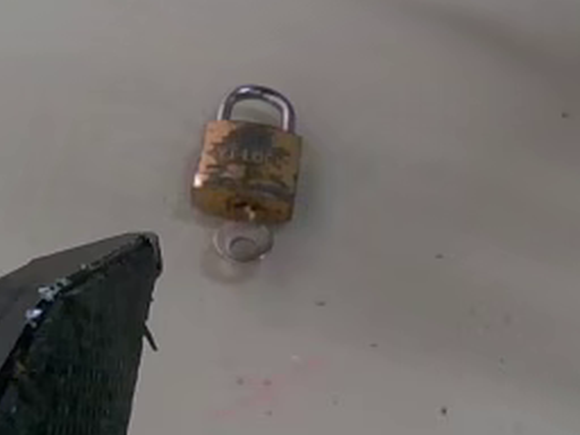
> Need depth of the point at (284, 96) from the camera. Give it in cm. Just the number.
23.2
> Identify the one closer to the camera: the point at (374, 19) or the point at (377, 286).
point at (377, 286)
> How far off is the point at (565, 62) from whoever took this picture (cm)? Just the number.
26.4
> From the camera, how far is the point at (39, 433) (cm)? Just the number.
7.2
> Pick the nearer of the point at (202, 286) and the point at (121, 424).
point at (121, 424)
